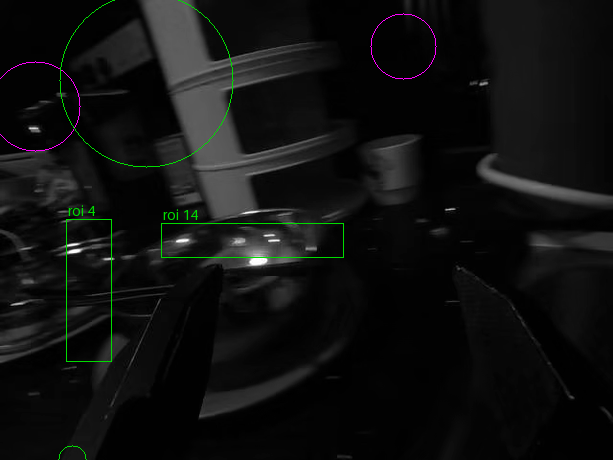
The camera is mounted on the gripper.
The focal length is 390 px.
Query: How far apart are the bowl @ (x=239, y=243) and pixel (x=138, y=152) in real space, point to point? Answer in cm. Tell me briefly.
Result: roughly 53.0 cm
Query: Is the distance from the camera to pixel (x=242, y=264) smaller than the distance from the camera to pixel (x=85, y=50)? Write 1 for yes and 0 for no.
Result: 1
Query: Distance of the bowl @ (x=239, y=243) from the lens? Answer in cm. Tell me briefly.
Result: Its depth is about 33.8 cm.
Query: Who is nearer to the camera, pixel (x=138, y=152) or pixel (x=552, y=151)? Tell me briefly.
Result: Closer: pixel (x=552, y=151)
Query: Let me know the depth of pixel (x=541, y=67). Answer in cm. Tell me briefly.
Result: I'd say 33.8 cm.
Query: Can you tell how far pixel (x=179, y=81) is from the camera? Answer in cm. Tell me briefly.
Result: About 46.6 cm.
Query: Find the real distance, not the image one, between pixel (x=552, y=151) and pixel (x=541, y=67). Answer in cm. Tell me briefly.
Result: About 7.5 cm apart.
